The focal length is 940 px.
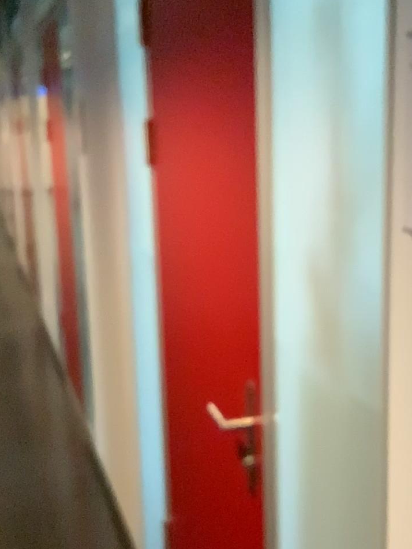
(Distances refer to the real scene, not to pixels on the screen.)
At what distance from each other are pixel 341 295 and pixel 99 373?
2282mm

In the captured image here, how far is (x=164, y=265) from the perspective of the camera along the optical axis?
240 centimetres

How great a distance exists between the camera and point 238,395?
1875 mm

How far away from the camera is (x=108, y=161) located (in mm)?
3147

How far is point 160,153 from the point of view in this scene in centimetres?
231

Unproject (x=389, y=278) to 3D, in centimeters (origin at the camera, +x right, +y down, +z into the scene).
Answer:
(22, 0, 112)

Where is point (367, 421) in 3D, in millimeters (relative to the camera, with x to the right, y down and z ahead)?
(213, 193, 1222)

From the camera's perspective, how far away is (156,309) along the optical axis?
2.70 meters

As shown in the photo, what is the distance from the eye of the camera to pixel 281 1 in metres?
1.45

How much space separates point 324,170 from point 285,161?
0.16 meters

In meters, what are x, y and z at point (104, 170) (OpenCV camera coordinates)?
(-0.34, -0.35, 3.21)

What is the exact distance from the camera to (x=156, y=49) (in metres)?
2.23

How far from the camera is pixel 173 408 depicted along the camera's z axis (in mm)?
2441

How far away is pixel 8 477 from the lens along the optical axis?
438 cm
